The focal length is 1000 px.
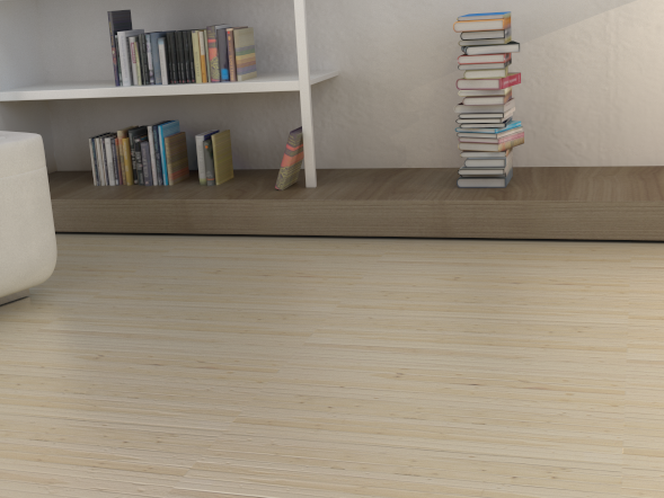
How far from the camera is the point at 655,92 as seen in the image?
431 cm

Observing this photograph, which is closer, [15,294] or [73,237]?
[15,294]

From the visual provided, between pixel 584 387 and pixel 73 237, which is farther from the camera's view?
pixel 73 237

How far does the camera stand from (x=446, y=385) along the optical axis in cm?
256

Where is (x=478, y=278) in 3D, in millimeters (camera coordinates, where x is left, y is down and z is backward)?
(-503, 103, -3464)

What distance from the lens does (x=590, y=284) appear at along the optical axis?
10.9ft

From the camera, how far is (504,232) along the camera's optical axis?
3.92m

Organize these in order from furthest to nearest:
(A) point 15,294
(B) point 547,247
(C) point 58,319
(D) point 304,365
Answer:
(B) point 547,247 > (A) point 15,294 > (C) point 58,319 > (D) point 304,365

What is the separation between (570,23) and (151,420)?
2.77 meters

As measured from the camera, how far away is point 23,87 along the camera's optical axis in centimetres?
490

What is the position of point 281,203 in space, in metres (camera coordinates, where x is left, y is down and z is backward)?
(0.21, -0.19, -4.16)

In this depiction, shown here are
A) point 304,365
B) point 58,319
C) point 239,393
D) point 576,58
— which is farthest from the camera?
point 576,58

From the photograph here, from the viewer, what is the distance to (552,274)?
3466mm

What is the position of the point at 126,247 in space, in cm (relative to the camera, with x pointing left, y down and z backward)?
(87, -1, -420)

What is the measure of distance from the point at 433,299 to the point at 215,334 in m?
0.73

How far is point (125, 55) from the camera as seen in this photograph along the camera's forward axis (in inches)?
178

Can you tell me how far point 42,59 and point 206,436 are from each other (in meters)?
3.32

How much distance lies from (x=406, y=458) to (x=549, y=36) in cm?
270

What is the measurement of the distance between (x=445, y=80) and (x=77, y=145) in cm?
196

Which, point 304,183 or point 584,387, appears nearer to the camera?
point 584,387

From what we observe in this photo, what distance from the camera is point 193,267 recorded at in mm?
3819

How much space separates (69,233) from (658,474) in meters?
3.12

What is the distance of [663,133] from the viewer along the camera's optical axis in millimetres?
4346
